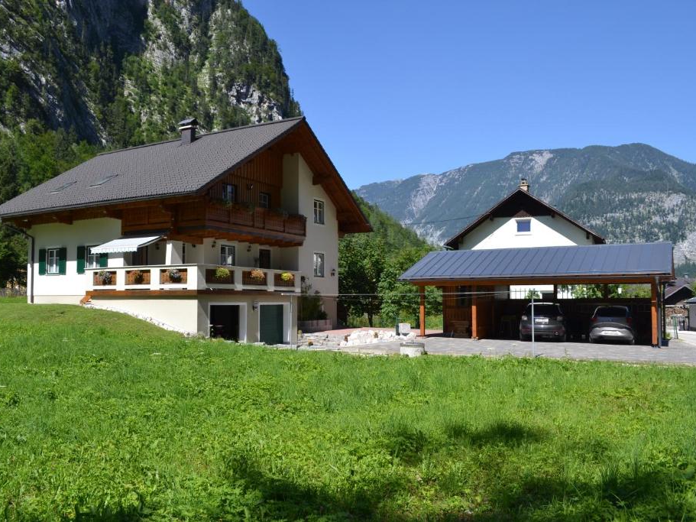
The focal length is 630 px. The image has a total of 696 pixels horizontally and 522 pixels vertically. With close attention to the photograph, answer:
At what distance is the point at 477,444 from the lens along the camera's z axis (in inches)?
321

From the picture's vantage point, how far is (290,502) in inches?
238

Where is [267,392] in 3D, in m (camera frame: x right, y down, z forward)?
(-1.41, 2.32, 11.00)

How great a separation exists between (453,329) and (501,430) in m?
20.9

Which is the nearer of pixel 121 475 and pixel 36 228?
pixel 121 475

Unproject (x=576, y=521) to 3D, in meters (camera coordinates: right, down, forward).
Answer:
(2.10, 2.40, 5.82)

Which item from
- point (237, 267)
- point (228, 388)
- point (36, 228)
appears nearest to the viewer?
point (228, 388)

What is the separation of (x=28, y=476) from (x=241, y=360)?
28.2 feet

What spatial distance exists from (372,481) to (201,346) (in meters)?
11.6

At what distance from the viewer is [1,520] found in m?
5.36

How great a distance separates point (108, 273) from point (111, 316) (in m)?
2.98

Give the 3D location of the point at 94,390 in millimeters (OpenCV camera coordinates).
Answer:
(-4239, 2171, 10358)

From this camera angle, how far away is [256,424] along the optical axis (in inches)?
349

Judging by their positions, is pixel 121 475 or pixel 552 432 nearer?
pixel 121 475

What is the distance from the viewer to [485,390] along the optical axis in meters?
11.6

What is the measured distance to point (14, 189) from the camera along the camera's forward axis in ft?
249

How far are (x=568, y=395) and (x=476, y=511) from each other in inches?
227

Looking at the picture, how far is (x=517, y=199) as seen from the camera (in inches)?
1637

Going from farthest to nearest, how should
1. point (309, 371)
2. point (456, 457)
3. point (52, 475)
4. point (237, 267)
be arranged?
1. point (237, 267)
2. point (309, 371)
3. point (456, 457)
4. point (52, 475)

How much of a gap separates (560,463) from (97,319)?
19335mm

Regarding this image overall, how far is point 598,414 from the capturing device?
9812mm

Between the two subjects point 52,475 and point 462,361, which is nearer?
point 52,475

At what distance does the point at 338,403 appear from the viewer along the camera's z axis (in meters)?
10.4
